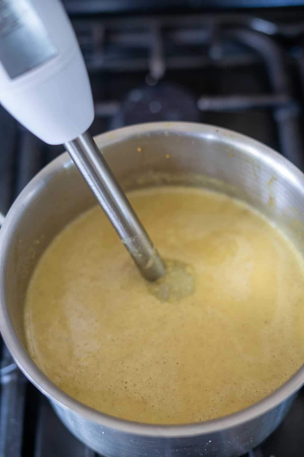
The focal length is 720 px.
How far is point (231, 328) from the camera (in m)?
0.544
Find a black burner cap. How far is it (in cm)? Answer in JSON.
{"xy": [157, 105], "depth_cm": 66.1}
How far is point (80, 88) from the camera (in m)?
0.421
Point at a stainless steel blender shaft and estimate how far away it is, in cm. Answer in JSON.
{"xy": [115, 205], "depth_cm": 49.2}
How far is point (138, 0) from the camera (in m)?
0.742
